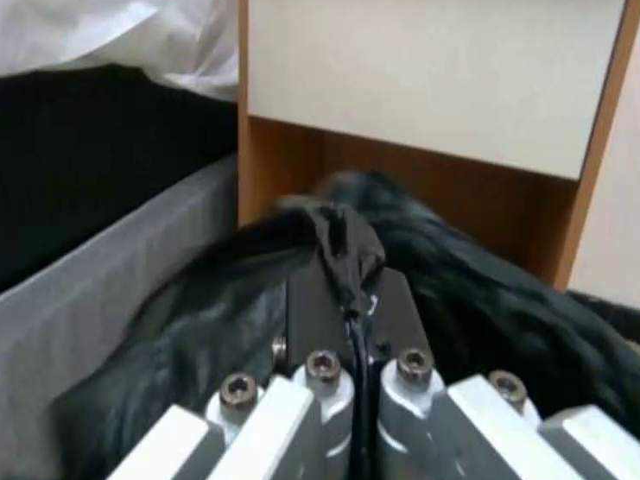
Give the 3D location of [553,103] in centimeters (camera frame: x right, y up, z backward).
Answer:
(22.1, 9.7, -41.1)

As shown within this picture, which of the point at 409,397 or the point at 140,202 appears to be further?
the point at 140,202

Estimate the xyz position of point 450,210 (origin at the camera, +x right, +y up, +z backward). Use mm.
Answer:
(238, 40, -783)

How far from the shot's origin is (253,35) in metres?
0.499

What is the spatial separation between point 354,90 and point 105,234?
303mm

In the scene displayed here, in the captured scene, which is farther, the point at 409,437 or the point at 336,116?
the point at 336,116

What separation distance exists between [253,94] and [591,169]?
0.369m

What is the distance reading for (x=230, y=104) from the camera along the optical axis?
26.96 inches

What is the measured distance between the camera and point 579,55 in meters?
0.393

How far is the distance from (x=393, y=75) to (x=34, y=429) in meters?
0.434

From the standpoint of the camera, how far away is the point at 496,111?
0.429 m

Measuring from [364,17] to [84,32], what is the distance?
10.53 inches

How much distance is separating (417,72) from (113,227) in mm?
359

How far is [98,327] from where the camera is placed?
0.424 meters

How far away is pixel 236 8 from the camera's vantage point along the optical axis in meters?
0.599

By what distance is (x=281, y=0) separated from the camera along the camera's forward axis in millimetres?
475

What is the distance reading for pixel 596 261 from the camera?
74.2cm

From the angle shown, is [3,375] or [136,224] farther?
[136,224]

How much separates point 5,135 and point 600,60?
0.520 meters

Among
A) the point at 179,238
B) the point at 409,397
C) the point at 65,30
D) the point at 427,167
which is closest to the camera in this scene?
the point at 409,397

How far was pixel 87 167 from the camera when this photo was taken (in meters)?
0.428

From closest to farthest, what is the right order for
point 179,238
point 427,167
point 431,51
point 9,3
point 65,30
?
point 9,3 < point 65,30 < point 431,51 < point 179,238 < point 427,167

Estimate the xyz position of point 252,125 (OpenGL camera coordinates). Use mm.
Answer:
(-88, 110, -543)
